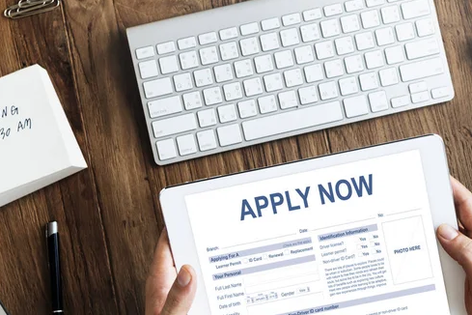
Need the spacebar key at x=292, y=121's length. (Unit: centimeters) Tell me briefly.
9.3 cm or so.
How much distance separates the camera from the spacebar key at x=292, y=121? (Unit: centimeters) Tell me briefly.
79.9 cm.
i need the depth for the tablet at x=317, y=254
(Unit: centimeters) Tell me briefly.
72.8 cm from the camera.
